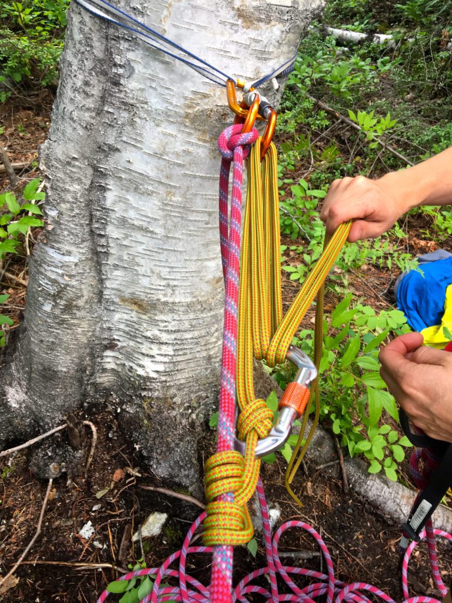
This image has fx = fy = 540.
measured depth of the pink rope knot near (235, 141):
21.8 inches
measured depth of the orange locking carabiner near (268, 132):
22.1 inches
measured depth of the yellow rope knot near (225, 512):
16.4 inches
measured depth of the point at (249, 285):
21.6 inches
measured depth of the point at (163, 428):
32.8 inches
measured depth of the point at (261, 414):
17.7 inches
